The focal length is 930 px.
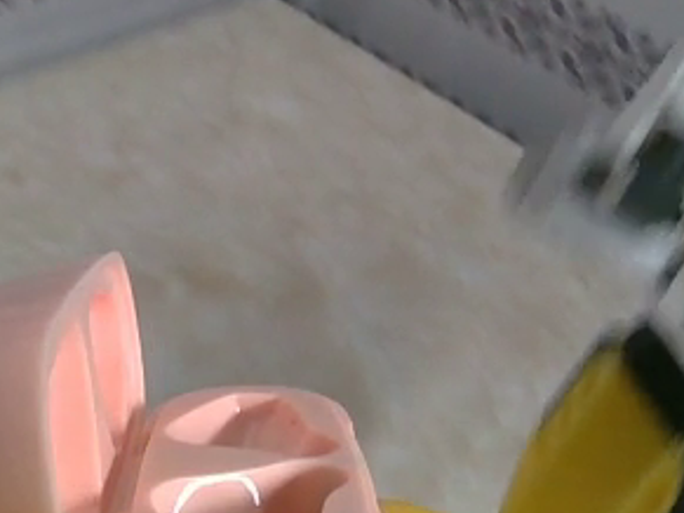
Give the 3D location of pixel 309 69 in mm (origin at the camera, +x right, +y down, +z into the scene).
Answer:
(-28, -156, 768)

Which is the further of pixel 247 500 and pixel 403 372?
pixel 403 372

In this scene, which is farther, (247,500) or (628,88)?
(628,88)

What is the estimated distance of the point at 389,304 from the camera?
1.898 ft

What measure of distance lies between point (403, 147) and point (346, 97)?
0.07 meters

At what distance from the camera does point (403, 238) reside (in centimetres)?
63.4

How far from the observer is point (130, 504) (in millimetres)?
73

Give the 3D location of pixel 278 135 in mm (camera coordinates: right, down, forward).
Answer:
(-48, -90, 681)

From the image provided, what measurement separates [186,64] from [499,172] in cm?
25.9

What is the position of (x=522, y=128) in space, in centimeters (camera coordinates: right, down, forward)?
(16.1, -11.5, 84.6)

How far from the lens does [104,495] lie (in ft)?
0.24

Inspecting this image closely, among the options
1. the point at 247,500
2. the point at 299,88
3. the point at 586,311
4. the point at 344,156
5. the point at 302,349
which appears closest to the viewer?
the point at 247,500

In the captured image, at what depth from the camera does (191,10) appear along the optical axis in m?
0.81

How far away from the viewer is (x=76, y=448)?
6.7cm

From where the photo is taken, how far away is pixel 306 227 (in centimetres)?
61.1

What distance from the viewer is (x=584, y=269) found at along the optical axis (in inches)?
26.43

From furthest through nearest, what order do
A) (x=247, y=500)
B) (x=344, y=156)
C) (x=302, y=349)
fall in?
(x=344, y=156) → (x=302, y=349) → (x=247, y=500)

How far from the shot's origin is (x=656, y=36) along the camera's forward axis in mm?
749

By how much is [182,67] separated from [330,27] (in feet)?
0.80

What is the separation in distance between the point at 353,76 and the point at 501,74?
5.67 inches

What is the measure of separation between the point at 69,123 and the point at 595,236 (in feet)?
1.57

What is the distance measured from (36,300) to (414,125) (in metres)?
0.69

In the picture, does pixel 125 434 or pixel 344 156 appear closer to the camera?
pixel 125 434
